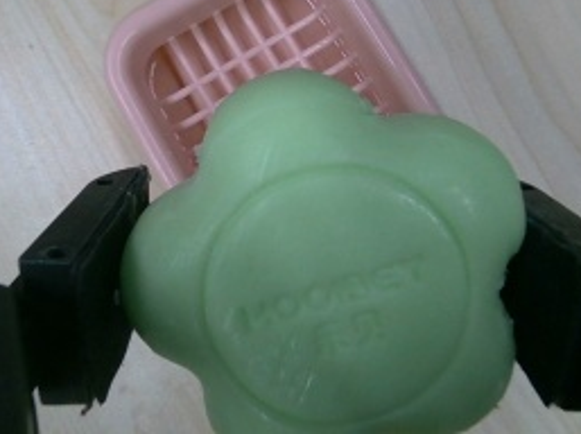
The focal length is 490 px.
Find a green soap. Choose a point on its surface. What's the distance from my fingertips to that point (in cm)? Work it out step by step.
Where the fingertips would meet: pixel (295, 191), depth ≈ 11.2 cm
Green soap: pixel (315, 258), depth ≈ 6.5 cm
Forward = object depth - fingertip depth = 6.5 - 11.2 = -4.7 cm
Right of the fingertips ≈ -0.1 cm
Down from the fingertips ≈ 0.6 cm
Straight-line distance = sqrt(forward^2 + right^2 + down^2) = sqrt((-4.7)^2 + (-0.1)^2 + 0.6^2) = 4.7 cm
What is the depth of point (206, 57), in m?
0.17
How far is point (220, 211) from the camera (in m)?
0.07
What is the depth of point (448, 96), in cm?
18.6
